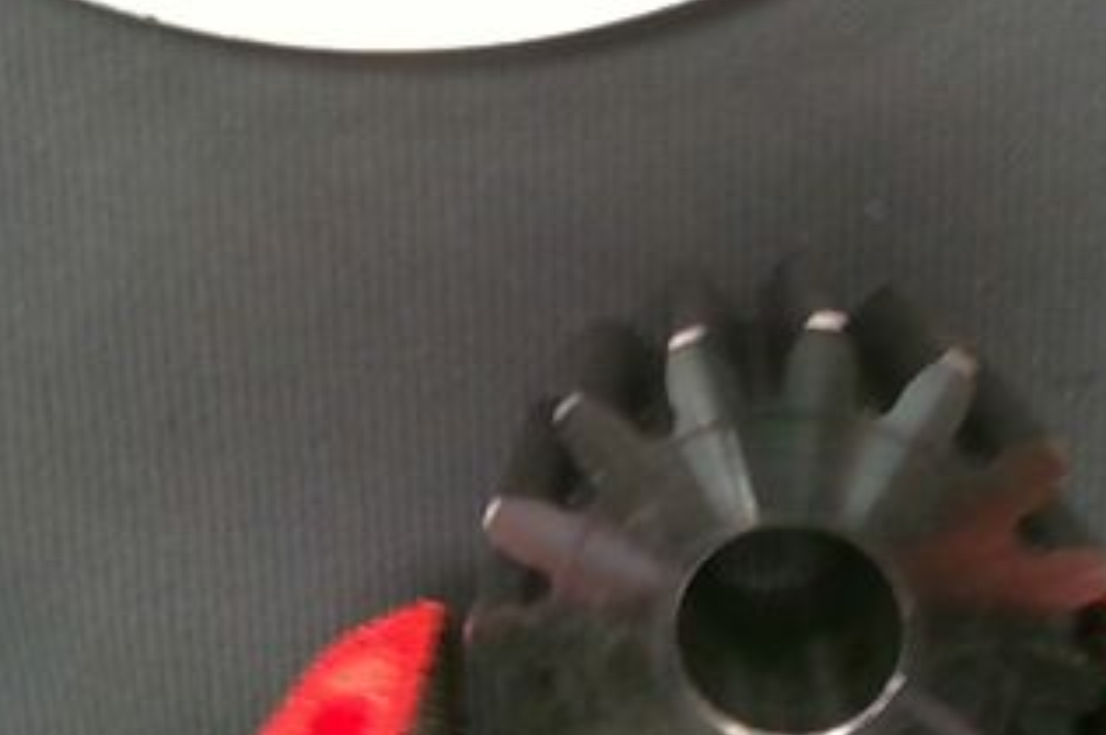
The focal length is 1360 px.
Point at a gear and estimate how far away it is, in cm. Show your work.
Pixel: (785, 607)
Opposite edges: (511, 570), (1064, 629)
Apparent span = √((1064 − 511)² + (629 − 570)²) = 556 px
Real span ≈ 3.6 cm
Depth = focal length × real span / apparent span = 1360 × 3.6 / 556 = 8.8 cm
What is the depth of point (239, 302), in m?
0.117
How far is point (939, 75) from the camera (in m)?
0.111
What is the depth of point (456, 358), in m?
0.117
